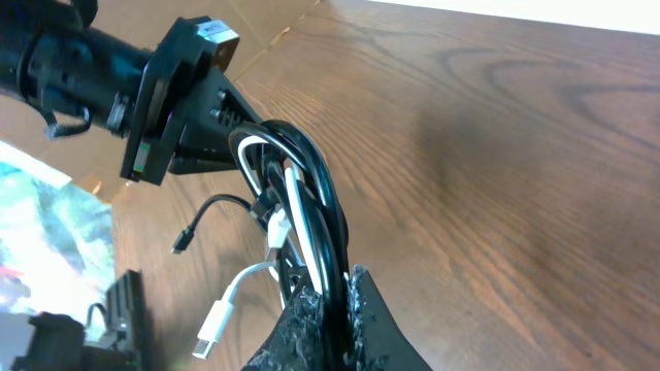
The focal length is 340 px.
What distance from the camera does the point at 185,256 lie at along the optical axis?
0.582 m

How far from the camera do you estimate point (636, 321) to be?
250 mm

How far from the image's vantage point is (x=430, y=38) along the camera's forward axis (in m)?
0.566

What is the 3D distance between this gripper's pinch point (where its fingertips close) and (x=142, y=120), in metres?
0.160

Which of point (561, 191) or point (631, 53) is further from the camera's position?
point (631, 53)

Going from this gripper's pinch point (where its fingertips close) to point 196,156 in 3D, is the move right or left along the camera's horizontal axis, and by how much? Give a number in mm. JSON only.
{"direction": "left", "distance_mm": 86}

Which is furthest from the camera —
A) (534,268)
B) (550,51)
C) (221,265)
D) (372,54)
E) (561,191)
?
(372,54)

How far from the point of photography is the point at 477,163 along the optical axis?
391 mm

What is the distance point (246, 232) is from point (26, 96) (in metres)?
0.374

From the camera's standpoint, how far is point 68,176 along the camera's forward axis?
2.696 ft

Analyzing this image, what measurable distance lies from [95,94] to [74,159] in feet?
2.587

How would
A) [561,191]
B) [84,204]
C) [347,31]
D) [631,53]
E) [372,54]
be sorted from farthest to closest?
[84,204] → [347,31] → [372,54] → [631,53] → [561,191]

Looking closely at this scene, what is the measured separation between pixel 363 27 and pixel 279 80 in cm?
21.6

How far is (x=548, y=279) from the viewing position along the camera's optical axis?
29.3 cm

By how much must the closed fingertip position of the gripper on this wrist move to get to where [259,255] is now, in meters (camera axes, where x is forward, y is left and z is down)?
(0.397, 0.099, 0.070)

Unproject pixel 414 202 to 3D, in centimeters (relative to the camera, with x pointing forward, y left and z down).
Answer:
(40.6, -10.6, 2.3)

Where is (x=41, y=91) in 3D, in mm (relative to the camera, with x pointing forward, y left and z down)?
(181, 156, -51)

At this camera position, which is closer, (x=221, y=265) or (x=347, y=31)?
(x=221, y=265)

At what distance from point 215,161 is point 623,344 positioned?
1.071ft

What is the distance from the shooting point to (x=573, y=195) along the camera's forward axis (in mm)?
319

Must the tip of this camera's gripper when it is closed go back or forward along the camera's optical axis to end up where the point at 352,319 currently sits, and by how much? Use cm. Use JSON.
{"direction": "back", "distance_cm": 2.0}

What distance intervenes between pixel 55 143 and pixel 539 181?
0.961 metres

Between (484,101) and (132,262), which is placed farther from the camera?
(132,262)

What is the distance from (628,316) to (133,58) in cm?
39.0

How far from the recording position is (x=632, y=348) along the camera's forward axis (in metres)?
0.243

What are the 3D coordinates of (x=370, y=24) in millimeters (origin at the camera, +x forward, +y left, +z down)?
(696, -92, -334)

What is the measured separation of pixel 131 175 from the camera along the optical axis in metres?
0.221
